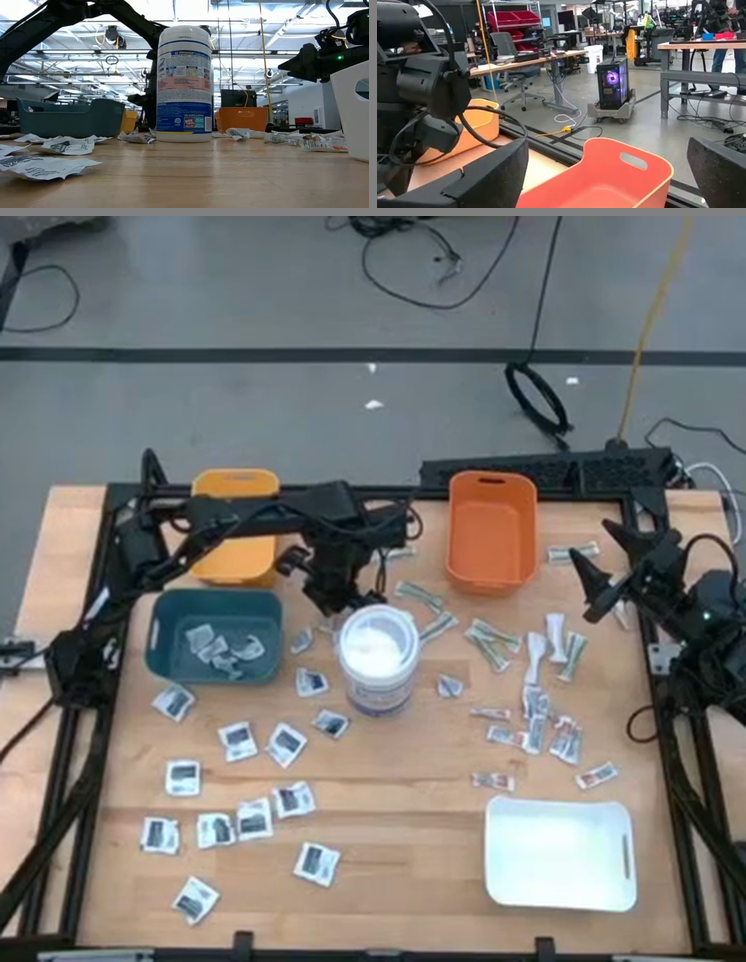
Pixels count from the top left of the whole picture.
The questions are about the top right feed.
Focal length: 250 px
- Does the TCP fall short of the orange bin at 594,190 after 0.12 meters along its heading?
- Yes
